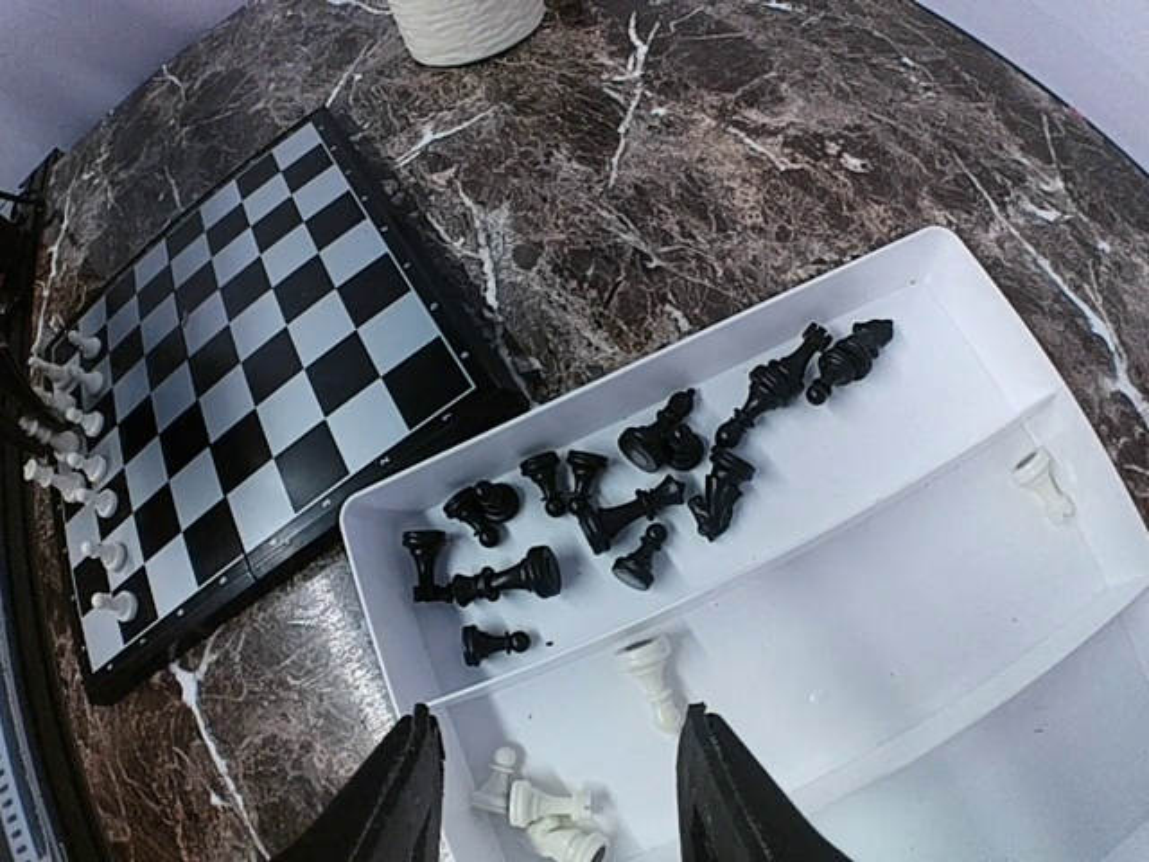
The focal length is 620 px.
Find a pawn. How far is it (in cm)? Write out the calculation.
Location: (480, 645)
Opposite edges: (464, 645), (530, 645)
Span in pixels = 530 - 464 = 66 px
Actual span: about 2.4 cm
Distance from the camera = focal length * actual span / span in pixels = 620 * 2.4 / 66 = 22.5 cm
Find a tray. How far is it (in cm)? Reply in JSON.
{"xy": [887, 591], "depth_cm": 19.5}
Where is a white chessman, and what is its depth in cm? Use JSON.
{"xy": [126, 606], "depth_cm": 24.6}
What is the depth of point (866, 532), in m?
0.205
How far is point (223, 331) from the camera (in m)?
0.297
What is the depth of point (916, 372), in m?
0.220
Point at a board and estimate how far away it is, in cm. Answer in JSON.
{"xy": [293, 354], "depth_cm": 27.8}
